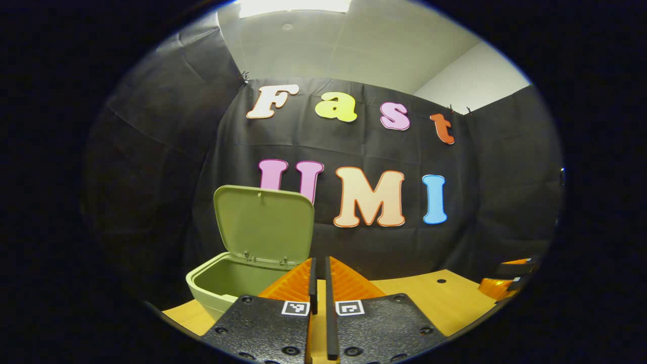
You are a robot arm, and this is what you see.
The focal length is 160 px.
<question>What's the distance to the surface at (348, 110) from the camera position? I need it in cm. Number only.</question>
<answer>77.2</answer>
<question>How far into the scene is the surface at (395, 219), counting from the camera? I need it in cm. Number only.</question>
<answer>67.3</answer>
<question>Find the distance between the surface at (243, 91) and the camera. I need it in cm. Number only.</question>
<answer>76.7</answer>
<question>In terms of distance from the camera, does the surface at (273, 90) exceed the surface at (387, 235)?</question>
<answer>yep</answer>
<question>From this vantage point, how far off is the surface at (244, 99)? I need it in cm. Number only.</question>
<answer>76.1</answer>
